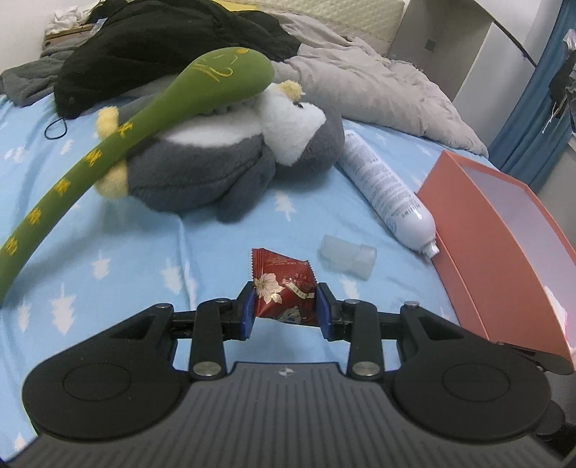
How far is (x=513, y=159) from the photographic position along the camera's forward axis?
162.7 centimetres

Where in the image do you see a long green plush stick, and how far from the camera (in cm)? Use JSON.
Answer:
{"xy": [108, 144], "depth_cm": 18.6}

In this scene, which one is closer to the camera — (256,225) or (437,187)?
(256,225)

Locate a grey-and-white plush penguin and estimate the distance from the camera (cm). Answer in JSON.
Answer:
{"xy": [230, 158], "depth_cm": 25.3}

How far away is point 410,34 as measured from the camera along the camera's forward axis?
1.466 m

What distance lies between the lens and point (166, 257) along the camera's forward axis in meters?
0.236

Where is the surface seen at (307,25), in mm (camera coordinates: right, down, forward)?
(72, -729, 781)

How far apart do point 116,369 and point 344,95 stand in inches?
22.77

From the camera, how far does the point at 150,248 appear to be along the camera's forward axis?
23.7cm

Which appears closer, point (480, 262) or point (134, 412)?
point (134, 412)

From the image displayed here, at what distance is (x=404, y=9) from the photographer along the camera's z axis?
1308 mm

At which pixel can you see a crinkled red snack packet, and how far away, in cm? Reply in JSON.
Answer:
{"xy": [283, 288], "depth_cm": 13.6}

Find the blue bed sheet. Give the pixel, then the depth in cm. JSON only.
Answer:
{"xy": [126, 252], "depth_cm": 22.5}

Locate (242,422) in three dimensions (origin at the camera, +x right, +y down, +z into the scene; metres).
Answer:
(-0.009, 0.039, 0.043)

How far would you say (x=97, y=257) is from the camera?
0.695 feet

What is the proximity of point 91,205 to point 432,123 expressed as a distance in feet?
2.417

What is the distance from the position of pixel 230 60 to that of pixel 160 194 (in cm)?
15.3

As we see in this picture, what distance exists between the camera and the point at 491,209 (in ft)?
0.801

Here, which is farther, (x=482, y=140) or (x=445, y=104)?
(x=482, y=140)

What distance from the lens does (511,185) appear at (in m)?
0.390

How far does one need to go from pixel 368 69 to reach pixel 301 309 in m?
0.824
